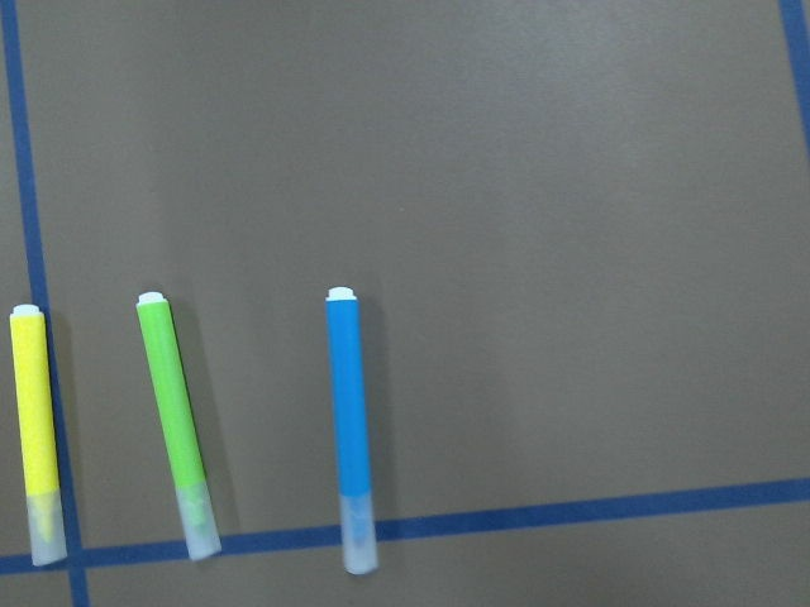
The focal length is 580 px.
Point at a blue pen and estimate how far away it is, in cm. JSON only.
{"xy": [342, 302], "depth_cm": 25.8}
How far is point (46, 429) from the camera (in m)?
0.28
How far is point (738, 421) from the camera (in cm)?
24.7
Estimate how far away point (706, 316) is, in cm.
25.0
